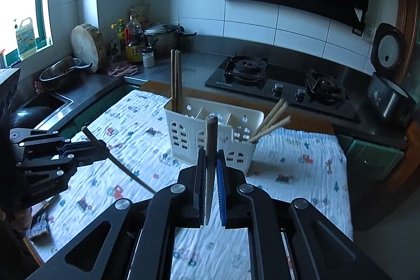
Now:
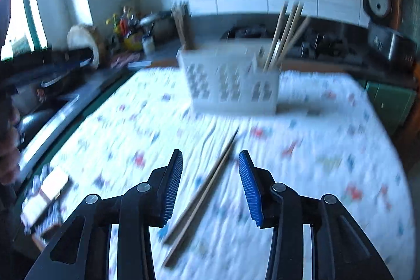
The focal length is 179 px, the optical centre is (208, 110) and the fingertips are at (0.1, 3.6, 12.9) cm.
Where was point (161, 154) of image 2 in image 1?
[137, 193]
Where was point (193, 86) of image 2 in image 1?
[173, 138]
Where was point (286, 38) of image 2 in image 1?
[266, 125]
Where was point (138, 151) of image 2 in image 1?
[118, 185]
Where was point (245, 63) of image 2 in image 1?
[223, 134]
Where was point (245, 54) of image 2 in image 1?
[225, 125]
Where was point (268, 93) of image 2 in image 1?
[241, 160]
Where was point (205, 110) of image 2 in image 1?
[182, 159]
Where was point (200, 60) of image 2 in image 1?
[182, 120]
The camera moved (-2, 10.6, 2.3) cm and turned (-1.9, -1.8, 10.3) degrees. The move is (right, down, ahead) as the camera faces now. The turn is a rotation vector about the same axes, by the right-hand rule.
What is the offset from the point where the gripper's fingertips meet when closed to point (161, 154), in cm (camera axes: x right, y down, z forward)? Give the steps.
In image 1: (137, 193)
Lens distortion: too large to triangulate
Depth by eye ≈ 31.5 cm
Right of the camera ≈ -8.8 cm
Down from the camera ≈ 8.1 cm
From the fingertips = (right, down, depth) − fingertips = (-8.8, 8.1, 31.5) − (0.1, 3.6, 12.9) = (-8.9, 4.5, 18.6) cm
Between the fingers? no
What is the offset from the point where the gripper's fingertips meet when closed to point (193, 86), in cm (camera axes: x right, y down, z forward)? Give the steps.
In image 1: (173, 138)
Lens distortion: small
Corrected for the turn = (173, 138) rotated by (1.9, 1.8, -10.3) degrees = (184, 137)
Shift in y = 137 − 86 = 51 px
Pixels from centre = 137 − 110 = 27 px
Depth = (focal length × move down − pixels from centre × move ahead) ÷ shift = (179 × 10.6 − 27 × 2.3) ÷ 51 = (1897.4 − 62.1) ÷ 51 = 1835.3 ÷ 51 = 36.0 cm
Right of the camera = (x − centre x) × depth ÷ focal length = (193 − 208) × 36.0 ÷ 179 = -3.0 cm
Down from the camera = (y − centre y) × depth ÷ focal length = (86 − 110) × 36.0 ÷ 179 = -4.8 cm
From the fingertips = (right, down, depth) − fingertips = (-3.0, -4.8, 36.0) − (0.1, 3.6, 12.9) = (-3.1, -8.4, 23.1) cm
Between the fingers? no
